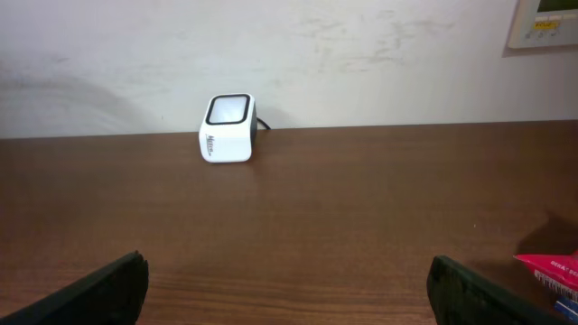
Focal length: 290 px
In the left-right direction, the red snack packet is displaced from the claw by 20.6 cm right.
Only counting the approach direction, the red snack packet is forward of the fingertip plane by 10.1 cm.
